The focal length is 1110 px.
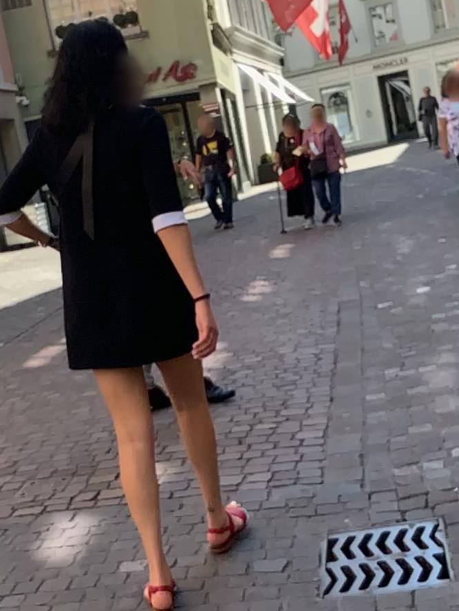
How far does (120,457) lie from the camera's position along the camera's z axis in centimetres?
322

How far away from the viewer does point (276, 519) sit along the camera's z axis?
3832mm

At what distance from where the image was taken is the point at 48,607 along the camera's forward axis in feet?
11.1

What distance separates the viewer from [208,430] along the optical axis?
144 inches

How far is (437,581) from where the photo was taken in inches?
124

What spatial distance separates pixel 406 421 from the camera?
4737 millimetres
